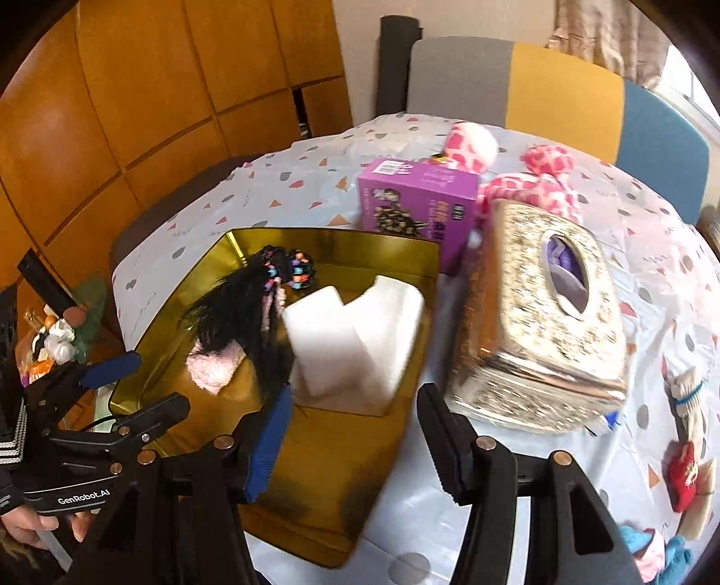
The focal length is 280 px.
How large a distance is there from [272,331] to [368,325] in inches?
3.42

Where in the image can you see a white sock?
[688, 391]

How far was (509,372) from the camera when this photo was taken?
12.9 centimetres

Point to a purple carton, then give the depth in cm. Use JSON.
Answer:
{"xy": [418, 202], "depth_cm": 24.2}

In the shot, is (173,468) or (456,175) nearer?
(173,468)

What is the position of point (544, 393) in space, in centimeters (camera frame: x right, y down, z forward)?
(10.8, 4.5, 12.6)

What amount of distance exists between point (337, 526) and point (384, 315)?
0.183m

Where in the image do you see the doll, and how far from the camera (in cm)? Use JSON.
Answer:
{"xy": [243, 310], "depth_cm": 22.1}

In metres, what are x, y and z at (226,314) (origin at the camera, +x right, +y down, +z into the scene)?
(-0.106, 0.000, 0.214)

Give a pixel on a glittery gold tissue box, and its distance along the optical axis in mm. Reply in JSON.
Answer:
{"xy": [540, 324], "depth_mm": 129}

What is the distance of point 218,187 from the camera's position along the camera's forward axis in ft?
1.945

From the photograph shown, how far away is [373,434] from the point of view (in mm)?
203

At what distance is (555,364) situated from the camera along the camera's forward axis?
117 mm

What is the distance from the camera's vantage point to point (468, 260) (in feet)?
0.964

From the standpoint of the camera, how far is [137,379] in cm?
23.3

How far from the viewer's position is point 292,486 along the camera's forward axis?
0.605 feet

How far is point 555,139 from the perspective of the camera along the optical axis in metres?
0.535

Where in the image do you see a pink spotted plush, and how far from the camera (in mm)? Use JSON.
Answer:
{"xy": [540, 179], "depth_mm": 202}

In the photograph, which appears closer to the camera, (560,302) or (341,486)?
(560,302)

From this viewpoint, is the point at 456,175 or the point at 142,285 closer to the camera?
the point at 456,175

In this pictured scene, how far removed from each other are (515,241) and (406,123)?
2.298 feet

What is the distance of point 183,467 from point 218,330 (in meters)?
0.159
